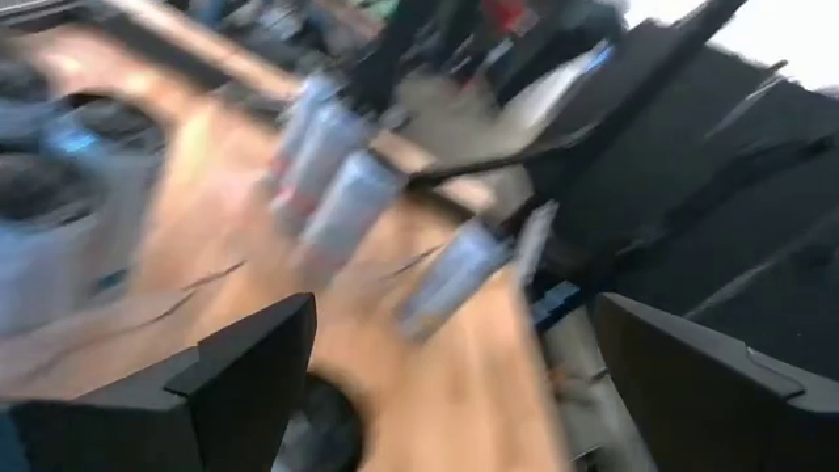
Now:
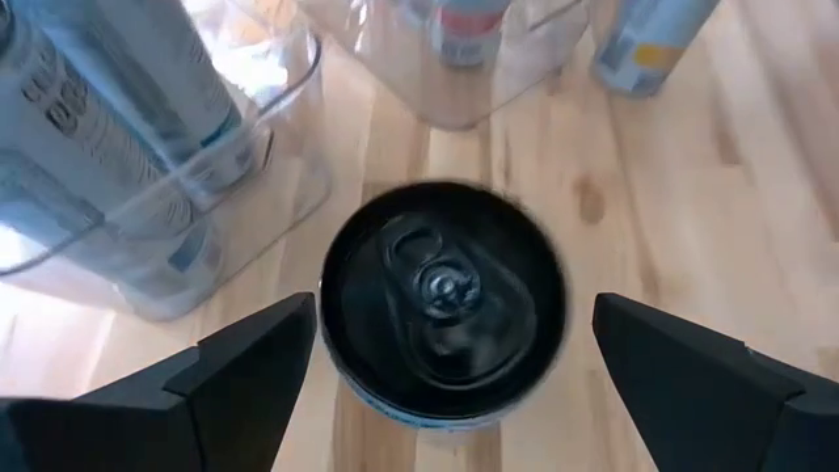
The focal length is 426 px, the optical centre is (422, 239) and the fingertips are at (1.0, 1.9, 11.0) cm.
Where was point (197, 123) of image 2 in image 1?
[106, 268]
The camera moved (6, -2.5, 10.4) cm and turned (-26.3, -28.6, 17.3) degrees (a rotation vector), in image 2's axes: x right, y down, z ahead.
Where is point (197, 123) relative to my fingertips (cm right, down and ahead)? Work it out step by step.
In image 1: (106, 268)
Lens distortion: small
Without the rotation = (106, 268) rotated by (26.3, 28.6, -17.3) degrees = (348, 128)
Shift in x = 348 - 197 = 151 px
Pixels from centre = 348 - 422 = -74 px
Depth = (focal length · move right - pixels from centre · move ahead) / shift = (426 · 6 - (-74) · 10.4) / 151 = (2556 - (-769.6)) / 151 = 3325.6 / 151 = 22.0 cm
Right of the camera ≈ -11.7 cm
Down from the camera ≈ -6.1 cm
From the fingertips = (right, down, depth) - fingertips = (-11.7, -6.1, 22.0) - (1.0, 1.9, 11.0) = (-12.7, -8.0, 11.0) cm
Would the fingertips close on that exact spot? no
